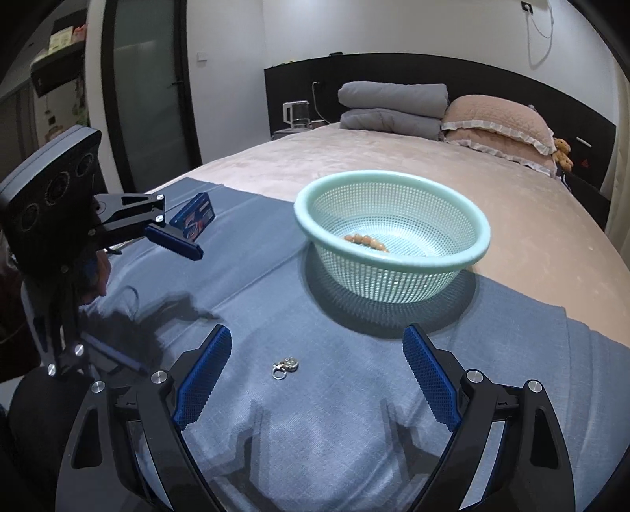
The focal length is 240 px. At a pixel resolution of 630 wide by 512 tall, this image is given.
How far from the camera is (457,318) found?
20.1 cm

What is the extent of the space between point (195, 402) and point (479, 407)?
0.316 feet

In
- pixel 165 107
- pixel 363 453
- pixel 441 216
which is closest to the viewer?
pixel 363 453

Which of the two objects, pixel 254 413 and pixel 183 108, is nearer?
pixel 254 413

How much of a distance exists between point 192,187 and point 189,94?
4.697 feet

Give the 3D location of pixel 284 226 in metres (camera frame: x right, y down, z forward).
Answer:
(-0.045, -0.052, 0.350)

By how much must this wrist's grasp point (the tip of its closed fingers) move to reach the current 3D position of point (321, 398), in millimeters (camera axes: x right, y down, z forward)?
(4, 65, 30)

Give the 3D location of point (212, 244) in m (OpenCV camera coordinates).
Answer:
(-0.149, -0.026, 0.333)

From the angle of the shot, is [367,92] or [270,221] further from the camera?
[367,92]

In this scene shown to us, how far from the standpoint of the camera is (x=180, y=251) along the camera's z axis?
17.4 cm

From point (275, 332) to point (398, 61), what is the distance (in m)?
1.829

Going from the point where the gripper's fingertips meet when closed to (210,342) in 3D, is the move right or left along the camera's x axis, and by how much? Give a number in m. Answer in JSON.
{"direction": "left", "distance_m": 0.046}

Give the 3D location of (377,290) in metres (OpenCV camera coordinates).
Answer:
(0.055, 0.025, 0.204)

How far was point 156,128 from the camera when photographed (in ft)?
4.065

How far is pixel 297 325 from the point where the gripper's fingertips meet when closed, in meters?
0.091

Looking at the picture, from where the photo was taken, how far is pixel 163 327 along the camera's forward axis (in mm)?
213

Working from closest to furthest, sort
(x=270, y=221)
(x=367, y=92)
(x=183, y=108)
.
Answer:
(x=270, y=221) → (x=367, y=92) → (x=183, y=108)

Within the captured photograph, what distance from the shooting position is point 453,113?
3.122 ft

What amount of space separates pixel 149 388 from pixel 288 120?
6.351ft

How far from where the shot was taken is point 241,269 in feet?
0.923

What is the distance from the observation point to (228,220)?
1.267ft

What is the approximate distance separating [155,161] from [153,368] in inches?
68.70

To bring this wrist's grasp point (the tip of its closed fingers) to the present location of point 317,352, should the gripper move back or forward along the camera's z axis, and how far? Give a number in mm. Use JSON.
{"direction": "forward", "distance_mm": 63}

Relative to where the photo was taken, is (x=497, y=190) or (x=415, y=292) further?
(x=497, y=190)

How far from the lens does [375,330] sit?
205 mm

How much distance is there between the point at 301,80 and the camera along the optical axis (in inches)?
64.51

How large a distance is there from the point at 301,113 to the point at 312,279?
5.801 ft
